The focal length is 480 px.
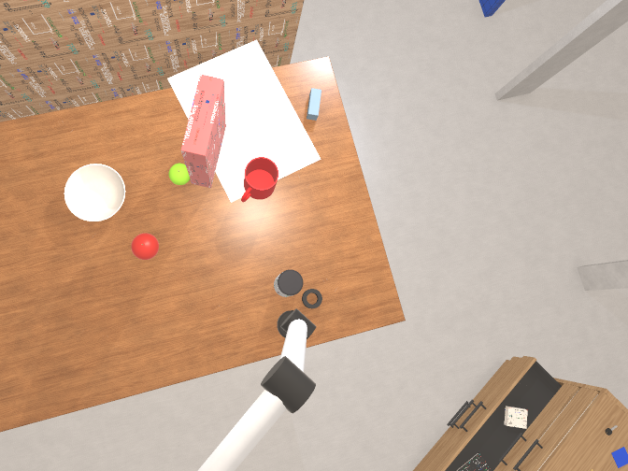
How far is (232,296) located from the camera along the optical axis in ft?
4.307

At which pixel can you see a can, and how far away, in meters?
(288, 283), 1.221 meters

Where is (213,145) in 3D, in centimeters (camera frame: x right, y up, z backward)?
(-24.8, 22.2, -117.9)

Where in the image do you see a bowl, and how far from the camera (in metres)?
(94, 192), 1.291 metres

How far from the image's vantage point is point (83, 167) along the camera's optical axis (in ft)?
4.122

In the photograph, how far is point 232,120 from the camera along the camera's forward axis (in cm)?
138.9

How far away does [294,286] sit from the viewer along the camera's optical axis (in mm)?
1223

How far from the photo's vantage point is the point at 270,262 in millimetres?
1345

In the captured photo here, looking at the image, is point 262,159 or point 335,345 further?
point 335,345

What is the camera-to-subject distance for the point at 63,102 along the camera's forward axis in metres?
1.790

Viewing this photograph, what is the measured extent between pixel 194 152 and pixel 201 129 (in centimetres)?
5.7

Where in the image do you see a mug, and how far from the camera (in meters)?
(260, 178), 1.372 meters

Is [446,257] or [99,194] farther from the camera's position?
[446,257]

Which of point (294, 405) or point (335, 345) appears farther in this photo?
point (335, 345)

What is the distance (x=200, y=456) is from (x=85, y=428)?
1.686ft

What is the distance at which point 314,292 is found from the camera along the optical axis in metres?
1.332

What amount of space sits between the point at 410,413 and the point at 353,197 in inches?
51.67

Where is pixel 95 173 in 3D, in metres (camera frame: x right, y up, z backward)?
(-0.596, 0.170, -1.284)

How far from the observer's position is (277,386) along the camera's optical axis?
28.91 inches

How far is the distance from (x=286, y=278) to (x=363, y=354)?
1.190 m
